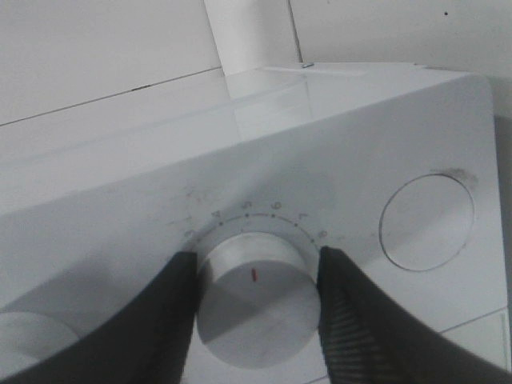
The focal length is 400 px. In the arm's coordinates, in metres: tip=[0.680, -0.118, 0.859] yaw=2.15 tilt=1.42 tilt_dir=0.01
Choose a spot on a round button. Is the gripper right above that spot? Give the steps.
Round button: at (426, 223)
Where the gripper would land: (256, 280)
Gap right in the image ~ -0.003 m
Gap up in the image ~ -0.011 m (measured in the arm's xy plane; from this camera angle, the point appears above the landing spot)
Image right, in the arm's axes = (cos(yaw), sin(yaw)) = (cos(2.15), sin(2.15)) = (-0.547, 0.837)
Image up, in the arm's axes = (-sin(yaw), cos(yaw)) = (-0.837, -0.547)
Move = gap right * image right + gap up * image up = -0.003 * (-0.547, 0.837) + (-0.011) * (-0.837, -0.547) = (0.011, 0.004) m
New position = tip + move = (0.680, -0.118) + (0.011, 0.004) = (0.691, -0.114) m
Length of the move = sqrt(0.011**2 + 0.004**2) = 0.012 m
Lined up (within 0.02 m)? 0.012 < 0.02, so yes
